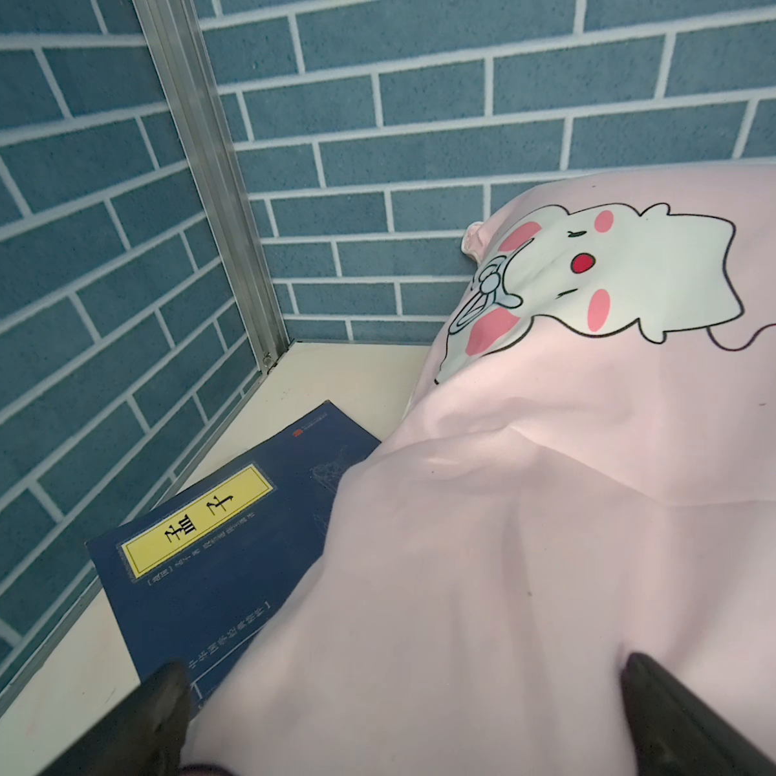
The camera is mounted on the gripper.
- How much reach is still needed along the approach axis to get level with the blue book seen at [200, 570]?
[A] 7 centimetres
[B] 2 centimetres
[C] 13 centimetres
[D] 4 centimetres
- [C]
- Test item: indicate whether the blue book is located left or right of the gripper.
[A] left
[B] right
- [A]
